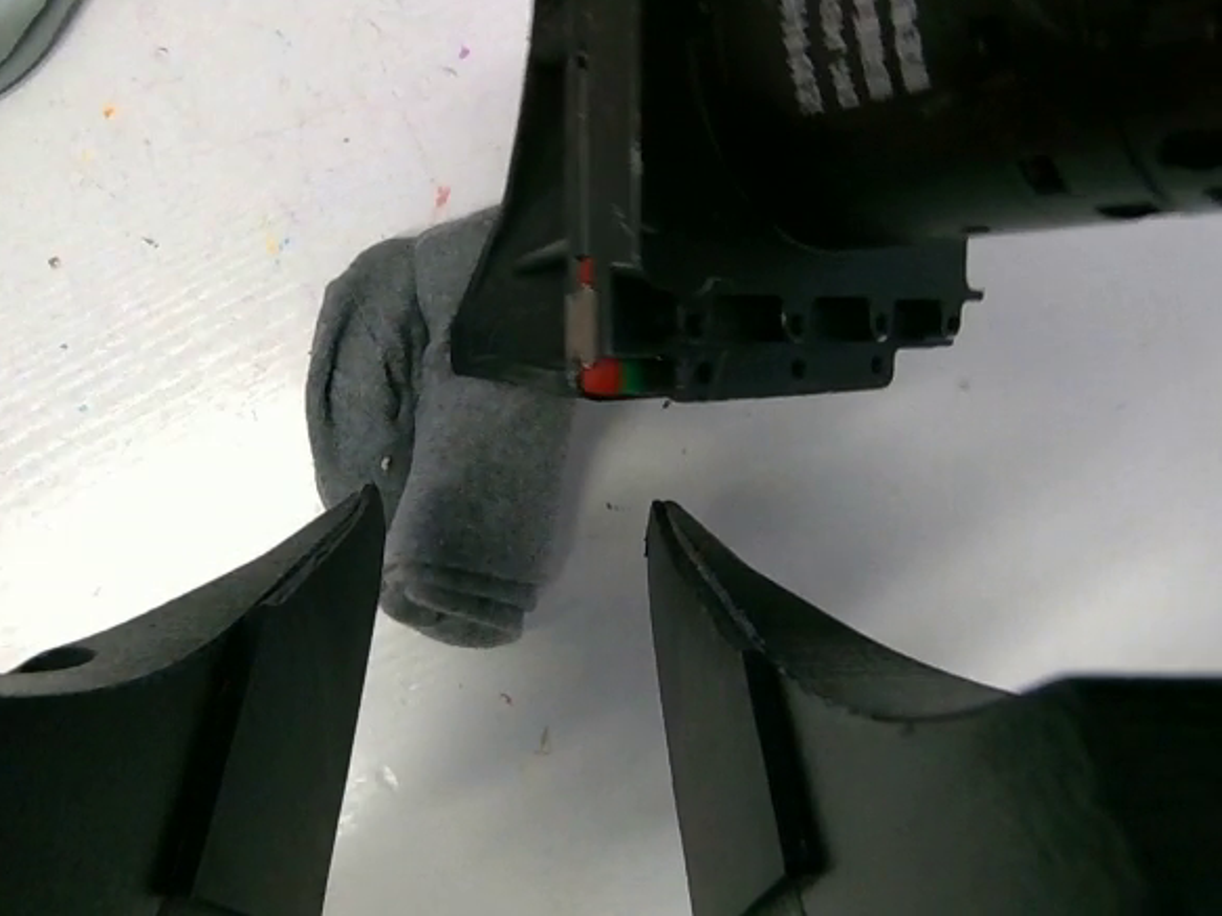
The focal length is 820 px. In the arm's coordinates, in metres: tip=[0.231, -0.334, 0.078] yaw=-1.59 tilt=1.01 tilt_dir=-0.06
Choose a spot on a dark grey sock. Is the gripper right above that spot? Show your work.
Dark grey sock: at (474, 485)
Going straight down, the gripper lands at: (510, 517)
Error right in the image ≈ -0.008 m
Error up in the image ≈ 0.007 m
Image right, in the arm's axes = (cos(yaw), sin(yaw)) = (cos(-1.59), sin(-1.59)) = (-0.019, -1.000)
Image up, in the arm's axes = (-sin(yaw), cos(yaw)) = (1.000, -0.019)
Move = error right × image right + error up × image up = -0.008 × (-0.019, -1.000) + 0.007 × (1.000, -0.019) = (0.007, 0.008) m
Goal = tip + move = (0.231, -0.334) + (0.007, 0.008) = (0.238, -0.326) m
Length of the move = √(0.007² + 0.008²) = 0.011 m
Lined up (within 0.02 m)? 0.011 < 0.02, so yes
